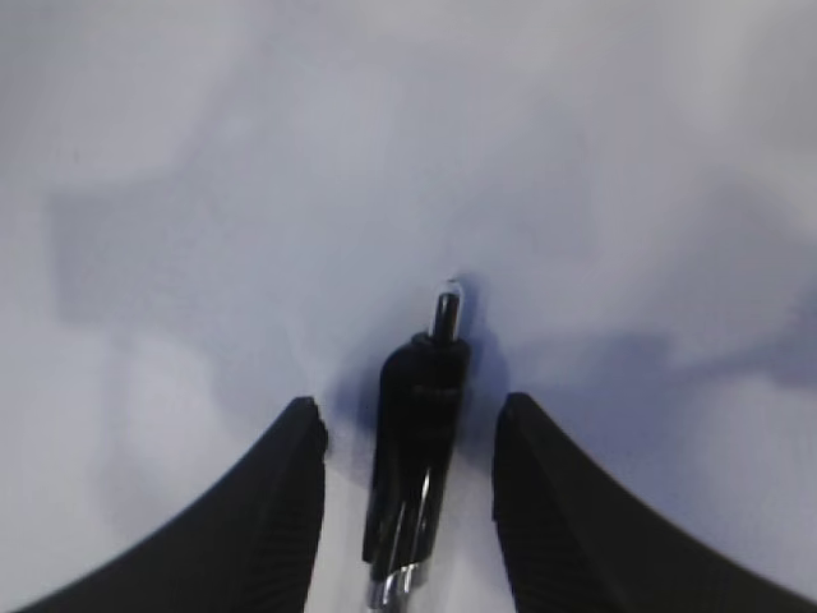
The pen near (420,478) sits 1.2 centimeters from the gripper's fingertips.
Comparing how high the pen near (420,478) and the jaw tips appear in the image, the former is lower.
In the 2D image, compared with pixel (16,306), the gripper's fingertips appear lower.
